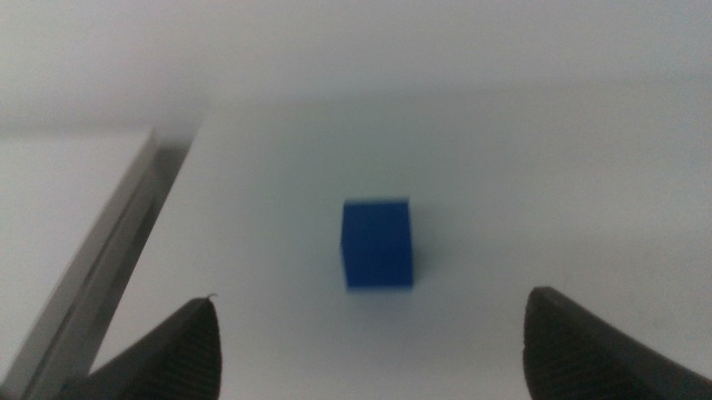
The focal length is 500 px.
[INFO] the pale ledge at <78, 211> distance from lens: 47.9 cm.
[INFO] the pale ledge at <78, 211> left-right relation to gripper: Left.
